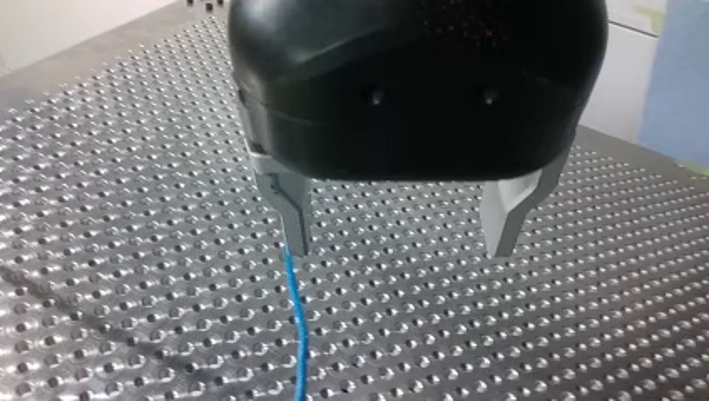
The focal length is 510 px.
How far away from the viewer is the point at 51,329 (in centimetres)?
30.8

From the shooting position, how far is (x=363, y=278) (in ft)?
1.28

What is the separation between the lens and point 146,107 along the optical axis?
0.50 meters

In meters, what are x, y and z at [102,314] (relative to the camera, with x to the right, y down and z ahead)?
(-0.164, 0.063, 0.326)

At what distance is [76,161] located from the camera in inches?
16.69

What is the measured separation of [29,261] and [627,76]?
104.8 centimetres

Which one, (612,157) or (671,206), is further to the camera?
(612,157)

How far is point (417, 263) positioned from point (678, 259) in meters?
0.27

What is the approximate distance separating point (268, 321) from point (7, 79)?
1.225ft

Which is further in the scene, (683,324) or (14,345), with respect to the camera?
(683,324)

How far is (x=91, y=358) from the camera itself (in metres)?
0.30

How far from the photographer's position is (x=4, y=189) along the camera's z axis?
1.258 feet

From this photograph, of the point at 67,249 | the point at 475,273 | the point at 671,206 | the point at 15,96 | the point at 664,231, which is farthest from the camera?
the point at 671,206

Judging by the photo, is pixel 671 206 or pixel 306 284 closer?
pixel 306 284

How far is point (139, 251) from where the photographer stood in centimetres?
36.7

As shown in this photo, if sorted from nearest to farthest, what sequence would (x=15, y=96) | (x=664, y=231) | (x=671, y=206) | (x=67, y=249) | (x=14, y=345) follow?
1. (x=14, y=345)
2. (x=67, y=249)
3. (x=15, y=96)
4. (x=664, y=231)
5. (x=671, y=206)

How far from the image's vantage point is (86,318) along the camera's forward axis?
319 millimetres

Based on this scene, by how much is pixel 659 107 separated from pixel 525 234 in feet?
1.97

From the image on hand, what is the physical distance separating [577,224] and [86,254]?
0.43m

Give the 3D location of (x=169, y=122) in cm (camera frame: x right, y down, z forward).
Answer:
(-18.4, -9.0, 49.1)

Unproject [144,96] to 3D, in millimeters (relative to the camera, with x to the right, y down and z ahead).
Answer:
(-219, -122, 517)

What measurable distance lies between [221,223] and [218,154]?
0.09 m

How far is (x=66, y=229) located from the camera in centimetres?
36.8
